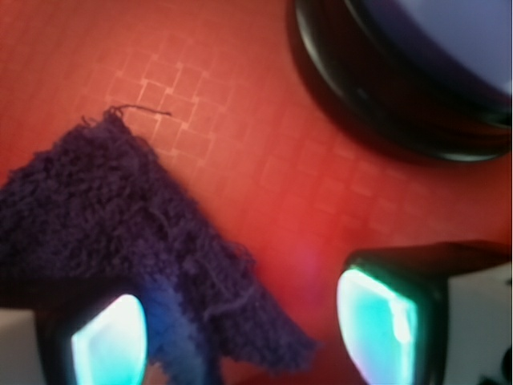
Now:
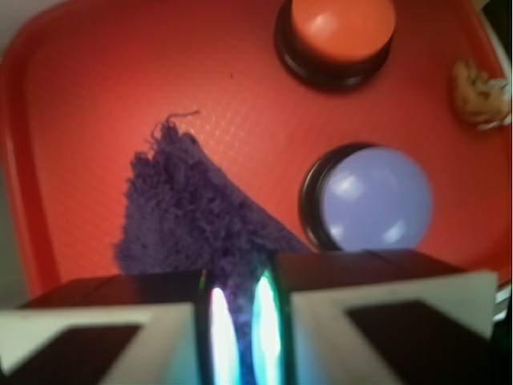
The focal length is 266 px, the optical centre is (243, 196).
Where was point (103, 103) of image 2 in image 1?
out of view
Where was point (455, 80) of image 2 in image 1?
out of view
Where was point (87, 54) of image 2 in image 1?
out of view
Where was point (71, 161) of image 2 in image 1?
out of view
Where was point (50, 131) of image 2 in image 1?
out of view
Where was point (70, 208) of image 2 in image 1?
out of view
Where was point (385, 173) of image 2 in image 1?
out of view
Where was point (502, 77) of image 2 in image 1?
out of view
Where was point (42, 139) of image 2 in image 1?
out of view
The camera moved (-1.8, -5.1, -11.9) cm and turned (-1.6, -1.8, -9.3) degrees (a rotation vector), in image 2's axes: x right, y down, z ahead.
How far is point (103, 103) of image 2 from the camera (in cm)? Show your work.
Same point in image 1: out of view, so can't triangulate
Estimated depth ≈ 19.5 cm
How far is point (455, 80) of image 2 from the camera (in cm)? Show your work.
Same point in image 1: out of view, so can't triangulate
Estimated depth ≈ 18.2 cm
